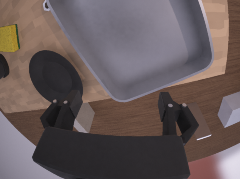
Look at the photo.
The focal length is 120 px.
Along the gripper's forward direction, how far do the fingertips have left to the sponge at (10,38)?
3.9 in.
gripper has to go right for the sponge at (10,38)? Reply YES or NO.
NO.
